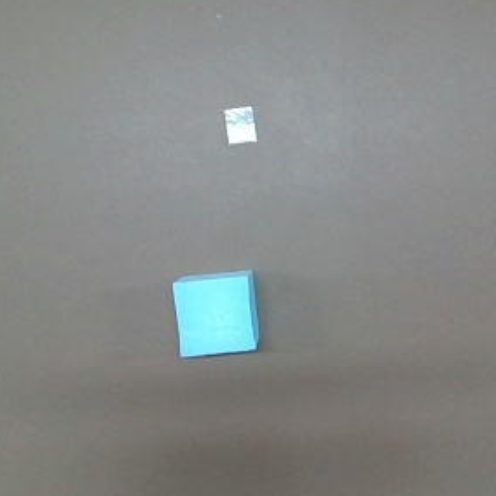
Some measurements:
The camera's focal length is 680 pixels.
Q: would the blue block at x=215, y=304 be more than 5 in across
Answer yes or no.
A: no
